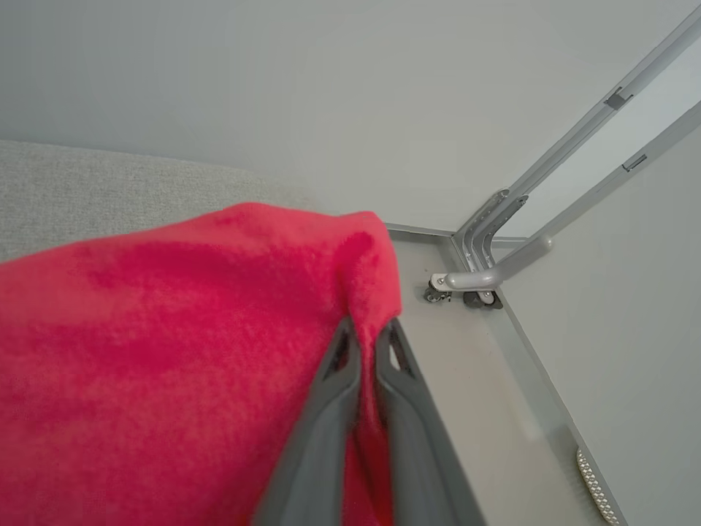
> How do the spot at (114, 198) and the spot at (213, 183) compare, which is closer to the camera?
The spot at (114, 198)
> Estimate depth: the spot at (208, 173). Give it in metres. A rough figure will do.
Approx. 0.28 m
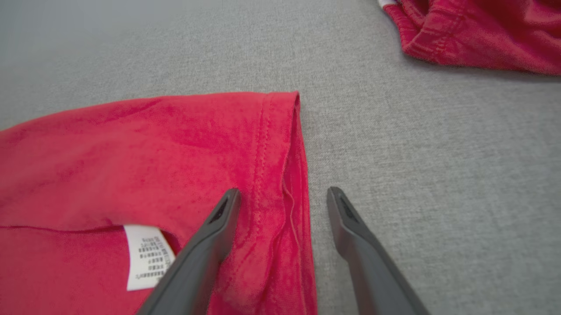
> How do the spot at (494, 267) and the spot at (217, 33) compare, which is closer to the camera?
The spot at (494, 267)
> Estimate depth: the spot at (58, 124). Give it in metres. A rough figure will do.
Approx. 0.14 m
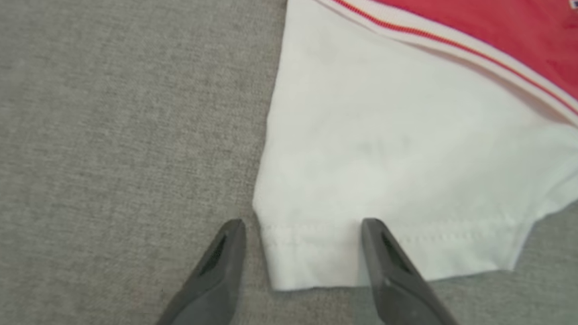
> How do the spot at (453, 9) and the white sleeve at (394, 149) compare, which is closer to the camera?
The white sleeve at (394, 149)
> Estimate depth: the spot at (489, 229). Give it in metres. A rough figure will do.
Approx. 0.11 m
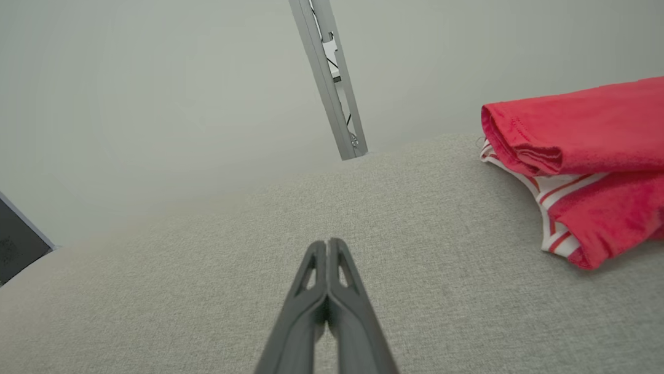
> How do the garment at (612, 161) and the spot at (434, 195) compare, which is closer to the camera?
The garment at (612, 161)
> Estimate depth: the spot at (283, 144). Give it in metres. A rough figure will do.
Approx. 0.74 m
